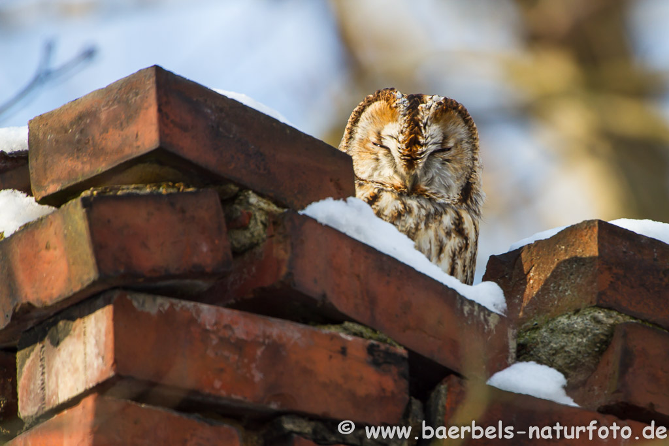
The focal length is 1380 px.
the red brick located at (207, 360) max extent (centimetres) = 27.0
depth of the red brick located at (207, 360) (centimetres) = 95.6
